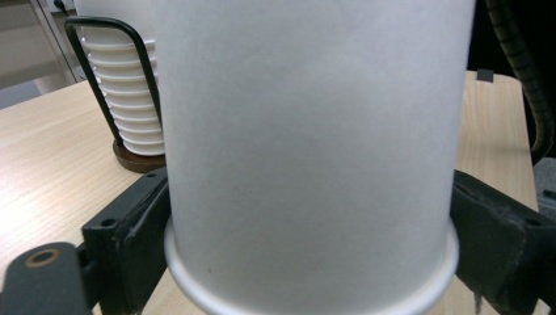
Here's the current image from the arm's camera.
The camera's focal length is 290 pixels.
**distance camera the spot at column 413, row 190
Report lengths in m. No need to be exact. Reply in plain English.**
Roughly 0.06 metres from the viewpoint.

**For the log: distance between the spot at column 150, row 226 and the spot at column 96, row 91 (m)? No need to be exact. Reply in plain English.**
0.22 metres

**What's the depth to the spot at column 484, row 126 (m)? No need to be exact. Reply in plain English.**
0.30 metres or so.

